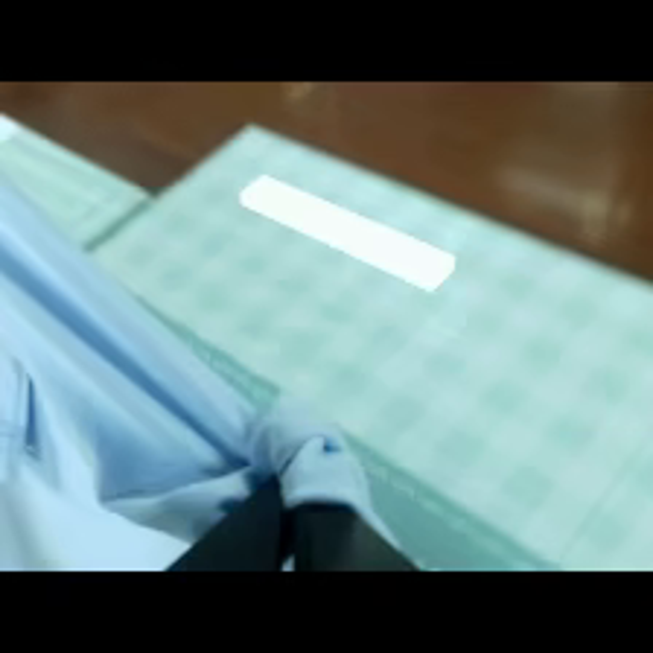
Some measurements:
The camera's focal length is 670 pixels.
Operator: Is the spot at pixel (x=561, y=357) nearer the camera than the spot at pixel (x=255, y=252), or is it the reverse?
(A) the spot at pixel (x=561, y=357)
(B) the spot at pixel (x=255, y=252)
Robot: A
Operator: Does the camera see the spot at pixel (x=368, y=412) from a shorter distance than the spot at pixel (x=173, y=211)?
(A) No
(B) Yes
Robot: B
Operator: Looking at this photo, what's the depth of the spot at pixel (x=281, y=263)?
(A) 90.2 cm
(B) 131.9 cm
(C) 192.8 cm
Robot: A
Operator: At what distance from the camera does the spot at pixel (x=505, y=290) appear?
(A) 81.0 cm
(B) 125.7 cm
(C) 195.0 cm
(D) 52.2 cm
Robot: A
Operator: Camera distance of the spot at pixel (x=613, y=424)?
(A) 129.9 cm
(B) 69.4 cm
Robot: B
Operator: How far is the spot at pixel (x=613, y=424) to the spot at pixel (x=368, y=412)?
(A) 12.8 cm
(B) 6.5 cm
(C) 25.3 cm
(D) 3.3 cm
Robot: C
